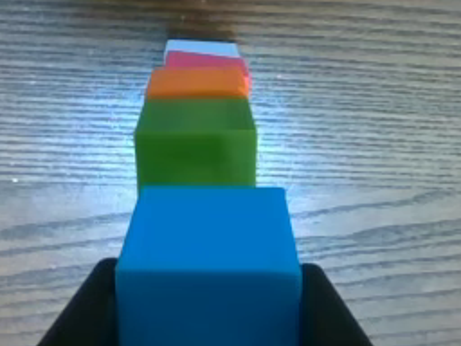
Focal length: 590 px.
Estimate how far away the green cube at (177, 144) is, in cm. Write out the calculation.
True span ≈ 2.6 cm
Edges: (135, 144), (256, 144)
Span in the image = 256 − 135 = 121 px
Depth = focal length × true span ÷ span in the image = 590 × 2.6 ÷ 121 = 12.7 cm
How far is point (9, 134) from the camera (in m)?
0.231
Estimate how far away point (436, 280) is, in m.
0.253
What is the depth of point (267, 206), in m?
0.094
